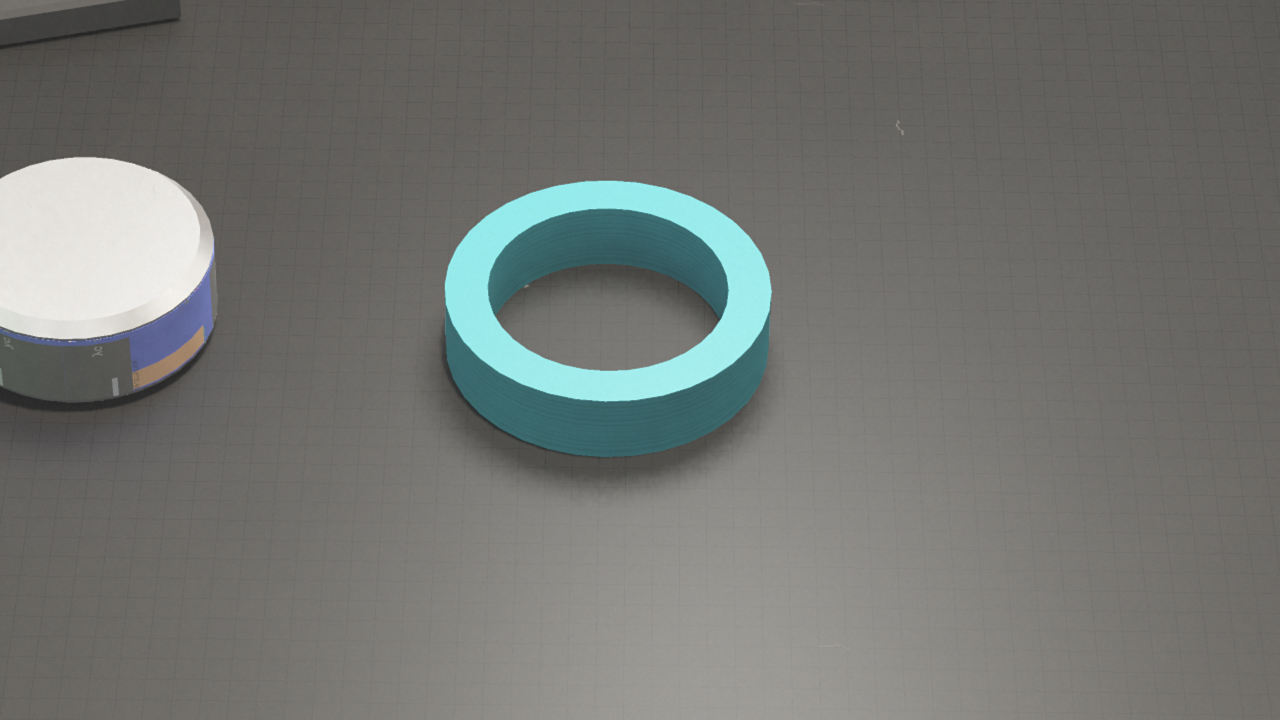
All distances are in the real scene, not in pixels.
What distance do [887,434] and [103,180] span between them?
262 millimetres

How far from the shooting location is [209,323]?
145.5cm

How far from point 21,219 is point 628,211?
19.3 centimetres

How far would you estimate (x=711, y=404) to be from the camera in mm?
1427

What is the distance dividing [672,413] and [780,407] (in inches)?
1.65

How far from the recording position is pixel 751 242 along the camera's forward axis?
1.464m

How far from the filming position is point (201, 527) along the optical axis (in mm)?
1402

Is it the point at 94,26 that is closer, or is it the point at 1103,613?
the point at 1103,613

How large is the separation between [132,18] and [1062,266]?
332 mm

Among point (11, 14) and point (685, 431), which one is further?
point (11, 14)

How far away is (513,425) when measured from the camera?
143.0cm

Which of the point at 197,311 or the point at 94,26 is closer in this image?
the point at 197,311

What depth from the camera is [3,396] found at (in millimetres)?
1442

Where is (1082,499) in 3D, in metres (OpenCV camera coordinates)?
(0.136, 0.043, 1.417)

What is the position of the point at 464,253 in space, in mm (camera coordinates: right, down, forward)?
(-56, -34, 1458)

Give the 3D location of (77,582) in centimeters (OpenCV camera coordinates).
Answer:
(-16.9, 6.7, 138.4)

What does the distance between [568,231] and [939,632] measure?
196 mm

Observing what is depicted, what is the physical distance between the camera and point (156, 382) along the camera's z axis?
1.441 metres

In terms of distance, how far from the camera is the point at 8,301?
142.2 cm

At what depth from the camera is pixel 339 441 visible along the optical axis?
4.691 feet

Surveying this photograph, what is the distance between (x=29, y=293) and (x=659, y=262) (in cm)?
20.5
